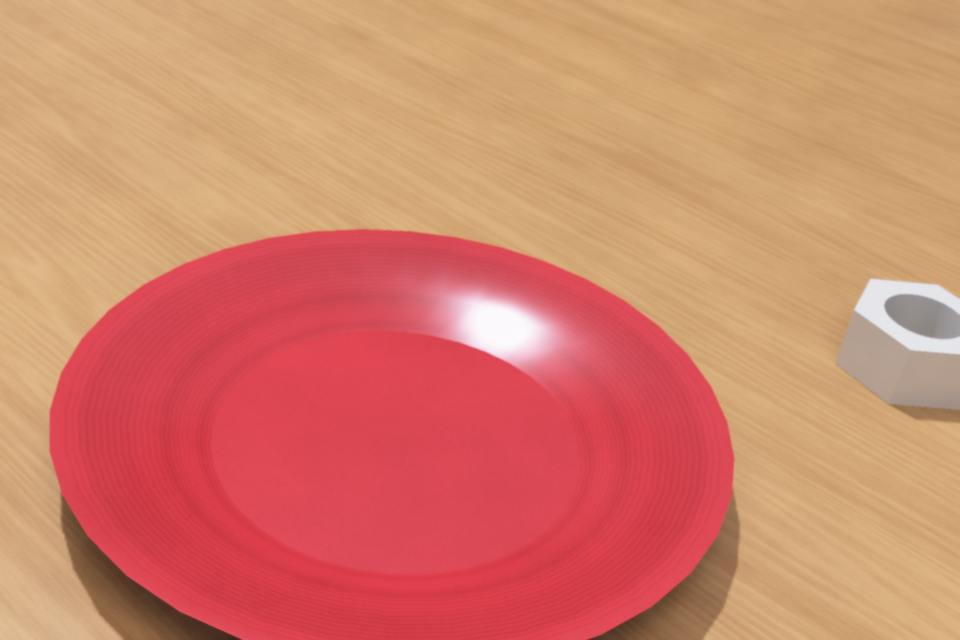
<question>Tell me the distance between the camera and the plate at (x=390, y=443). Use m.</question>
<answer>0.297 m</answer>
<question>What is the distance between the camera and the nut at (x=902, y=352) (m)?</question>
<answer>0.336 m</answer>
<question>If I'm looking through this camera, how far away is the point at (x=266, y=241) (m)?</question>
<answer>0.347 m</answer>
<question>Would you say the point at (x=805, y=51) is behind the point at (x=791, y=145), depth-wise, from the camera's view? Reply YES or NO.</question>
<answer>YES</answer>
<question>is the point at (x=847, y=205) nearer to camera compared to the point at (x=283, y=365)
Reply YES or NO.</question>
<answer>NO</answer>
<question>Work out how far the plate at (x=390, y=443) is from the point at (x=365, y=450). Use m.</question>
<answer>0.007 m</answer>
